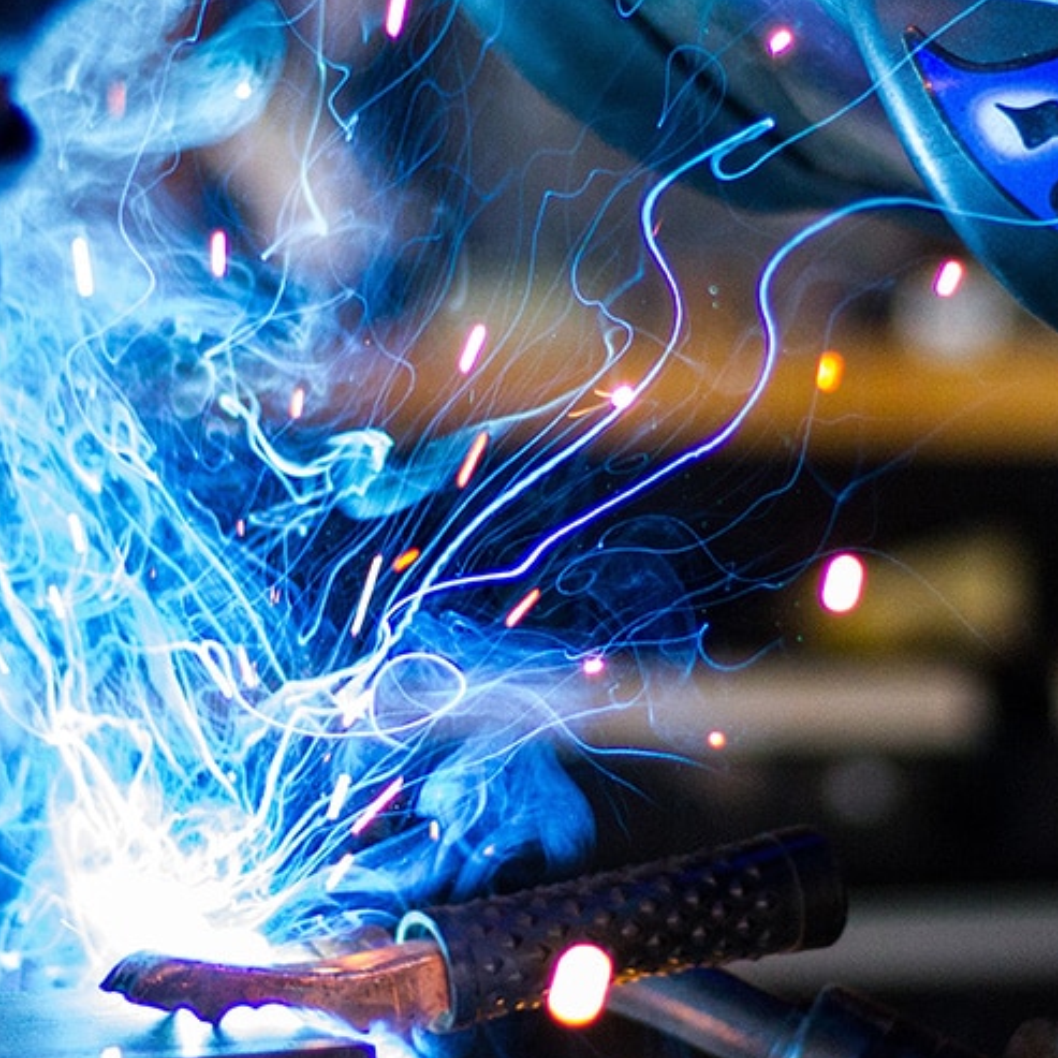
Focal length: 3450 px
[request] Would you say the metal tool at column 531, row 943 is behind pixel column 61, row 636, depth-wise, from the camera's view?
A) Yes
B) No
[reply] B
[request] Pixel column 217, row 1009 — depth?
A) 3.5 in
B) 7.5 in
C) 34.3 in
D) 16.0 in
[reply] C
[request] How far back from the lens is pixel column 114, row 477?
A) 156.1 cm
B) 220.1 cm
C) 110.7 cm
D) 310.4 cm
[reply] C
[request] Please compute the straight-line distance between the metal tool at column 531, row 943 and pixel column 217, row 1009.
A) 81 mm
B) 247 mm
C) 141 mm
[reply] A
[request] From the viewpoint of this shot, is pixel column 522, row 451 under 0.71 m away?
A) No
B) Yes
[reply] A
